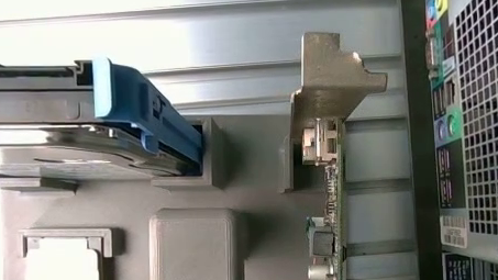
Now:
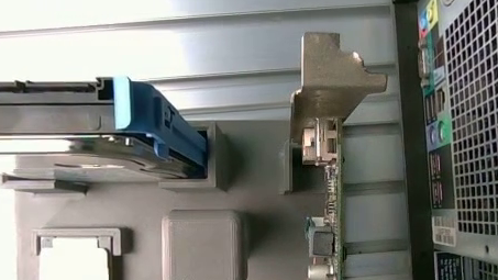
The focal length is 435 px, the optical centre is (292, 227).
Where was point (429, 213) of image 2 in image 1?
[437, 212]
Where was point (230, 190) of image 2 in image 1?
[227, 188]
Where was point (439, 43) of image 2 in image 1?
[448, 32]
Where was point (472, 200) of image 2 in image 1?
[485, 198]
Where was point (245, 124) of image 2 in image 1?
[243, 119]
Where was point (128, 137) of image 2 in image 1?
[111, 128]
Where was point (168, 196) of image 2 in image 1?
[162, 194]
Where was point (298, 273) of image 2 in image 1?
[298, 275]
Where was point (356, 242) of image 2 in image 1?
[359, 242]
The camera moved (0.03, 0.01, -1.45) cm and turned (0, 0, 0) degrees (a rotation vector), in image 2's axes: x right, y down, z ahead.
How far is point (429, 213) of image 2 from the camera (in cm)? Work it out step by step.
In image 1: (437, 212)
Lens distortion: small
Without the rotation = (437, 212) rotated by (0, 0, 0) degrees = (437, 212)
Shift in x = 437 - 429 = 8 px, too small to triangulate
Depth by eye ≈ 27.9 cm
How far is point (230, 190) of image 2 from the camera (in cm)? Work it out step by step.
In image 1: (227, 188)
Lens distortion: small
Without the rotation = (227, 188) rotated by (0, 0, 0) degrees = (227, 188)
Shift in x = 227 - 230 = -3 px, too small to triangulate
Depth by eye ≈ 29.0 cm
